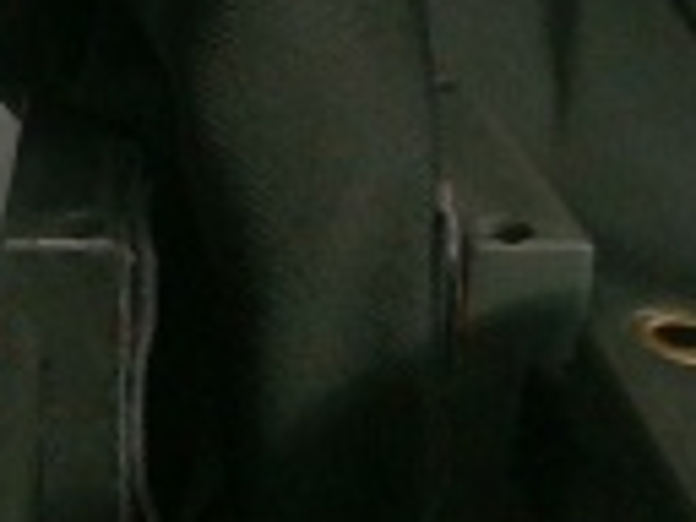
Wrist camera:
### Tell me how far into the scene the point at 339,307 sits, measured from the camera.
approx. 0.080 m

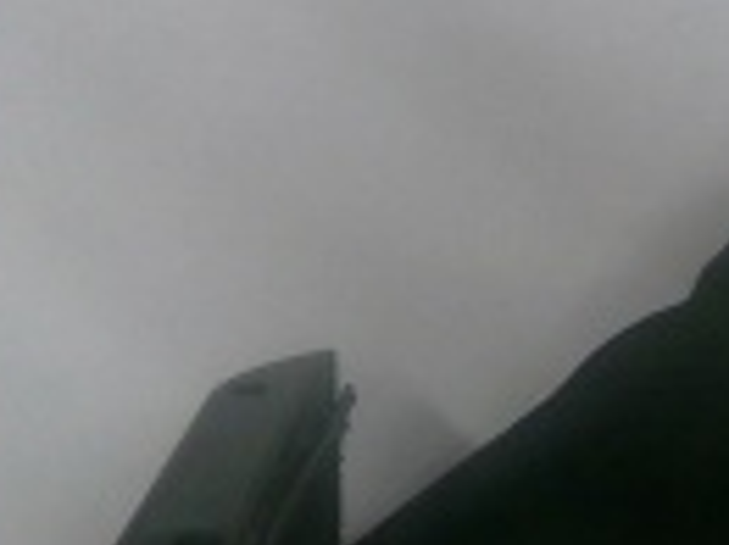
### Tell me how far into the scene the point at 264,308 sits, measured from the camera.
approx. 0.120 m

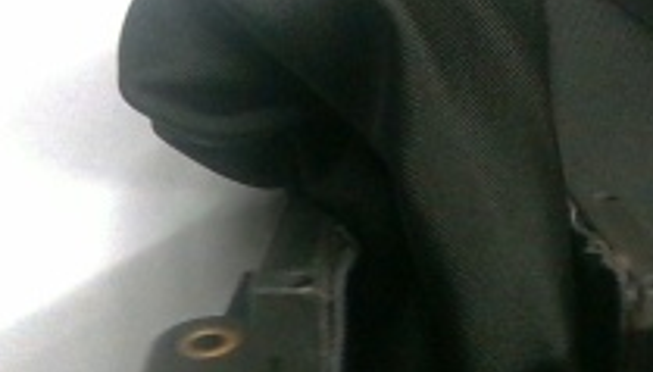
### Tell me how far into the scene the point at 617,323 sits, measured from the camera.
approx. 0.073 m

